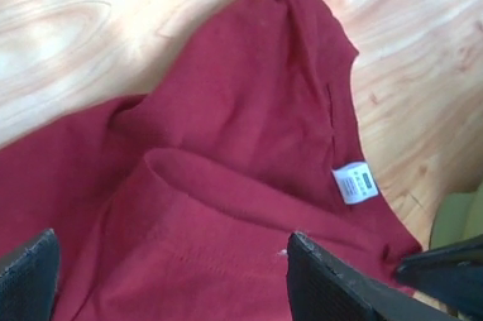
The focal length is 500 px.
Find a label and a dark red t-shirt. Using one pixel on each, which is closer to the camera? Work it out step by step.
Label: pixel (355, 180), depth ≈ 30.3 cm
Dark red t-shirt: pixel (172, 192), depth ≈ 21.4 cm
Depths: 21.4 < 30.3
Answer: dark red t-shirt
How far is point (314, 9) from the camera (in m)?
0.268
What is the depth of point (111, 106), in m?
0.215
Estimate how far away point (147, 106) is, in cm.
21.9
